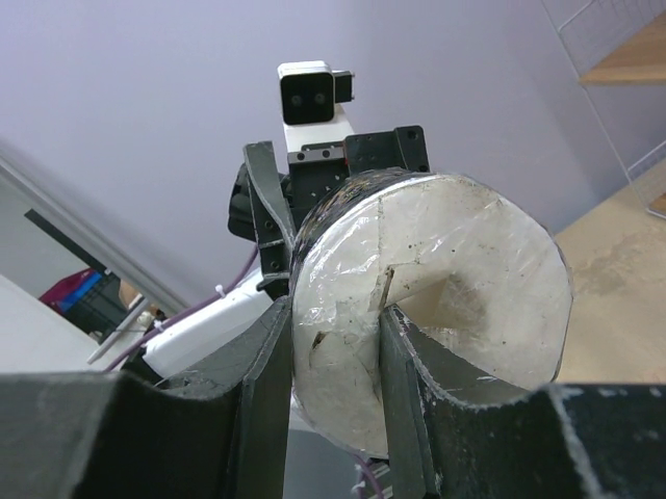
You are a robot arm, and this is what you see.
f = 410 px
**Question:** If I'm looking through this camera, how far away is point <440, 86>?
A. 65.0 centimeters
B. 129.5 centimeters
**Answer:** A. 65.0 centimeters

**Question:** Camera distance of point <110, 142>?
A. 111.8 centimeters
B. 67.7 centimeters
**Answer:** B. 67.7 centimeters

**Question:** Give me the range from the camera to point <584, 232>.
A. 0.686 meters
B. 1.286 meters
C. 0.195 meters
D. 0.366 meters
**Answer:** A. 0.686 meters

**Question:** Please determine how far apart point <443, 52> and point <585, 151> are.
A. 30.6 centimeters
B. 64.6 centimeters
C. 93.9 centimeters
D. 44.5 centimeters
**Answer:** A. 30.6 centimeters

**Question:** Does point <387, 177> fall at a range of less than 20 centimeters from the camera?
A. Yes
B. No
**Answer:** A. Yes

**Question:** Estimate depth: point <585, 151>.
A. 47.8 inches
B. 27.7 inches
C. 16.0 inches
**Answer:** B. 27.7 inches

